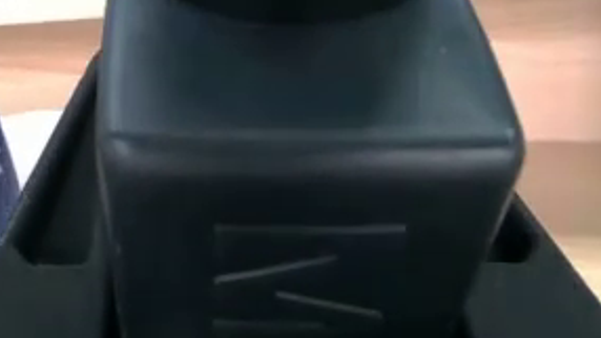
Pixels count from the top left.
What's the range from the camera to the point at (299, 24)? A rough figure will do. The z-distance from the camera to the point at (299, 24) is 63 mm.
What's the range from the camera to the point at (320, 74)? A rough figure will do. The z-distance from the camera to the point at (320, 74) is 60 mm.
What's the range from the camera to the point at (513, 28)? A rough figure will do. The z-distance from the camera to the point at (513, 28) is 514 mm.
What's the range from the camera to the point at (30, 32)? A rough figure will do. The z-distance from the camera to the point at (30, 32) is 574 mm.
